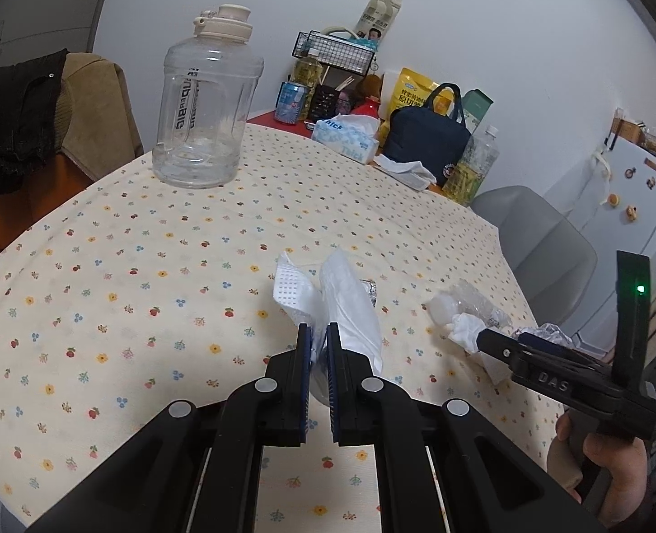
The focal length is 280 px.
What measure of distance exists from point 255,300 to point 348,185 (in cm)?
31.0

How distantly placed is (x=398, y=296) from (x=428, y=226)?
223 mm

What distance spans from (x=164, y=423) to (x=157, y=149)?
0.32 metres

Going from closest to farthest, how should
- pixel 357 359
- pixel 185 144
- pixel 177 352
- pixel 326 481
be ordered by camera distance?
pixel 357 359, pixel 326 481, pixel 177 352, pixel 185 144

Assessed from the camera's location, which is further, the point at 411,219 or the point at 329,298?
the point at 411,219

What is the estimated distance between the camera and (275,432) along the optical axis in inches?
2.55

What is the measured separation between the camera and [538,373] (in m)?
0.13

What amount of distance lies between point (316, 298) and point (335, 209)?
241 mm

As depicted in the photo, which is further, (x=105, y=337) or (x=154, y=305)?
(x=154, y=305)

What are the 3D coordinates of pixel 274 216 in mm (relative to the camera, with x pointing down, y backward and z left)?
(-58, -310, 61)

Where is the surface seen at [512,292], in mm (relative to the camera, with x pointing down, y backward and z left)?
(46, -407, -323)

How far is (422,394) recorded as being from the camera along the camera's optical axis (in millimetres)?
200

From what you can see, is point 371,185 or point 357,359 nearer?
point 357,359

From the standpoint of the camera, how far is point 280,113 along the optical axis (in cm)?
64.3

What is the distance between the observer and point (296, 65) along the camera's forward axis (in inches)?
25.47

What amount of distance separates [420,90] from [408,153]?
0.26m

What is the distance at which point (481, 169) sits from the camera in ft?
1.94

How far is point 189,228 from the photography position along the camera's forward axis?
24.6 centimetres

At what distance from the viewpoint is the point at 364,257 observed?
312 millimetres

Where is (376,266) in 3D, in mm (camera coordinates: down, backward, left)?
(0, -309, -54)

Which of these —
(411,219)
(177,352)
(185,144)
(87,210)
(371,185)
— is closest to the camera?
(177,352)

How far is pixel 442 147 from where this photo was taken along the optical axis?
0.65m

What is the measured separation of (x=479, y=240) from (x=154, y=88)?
1.37 meters
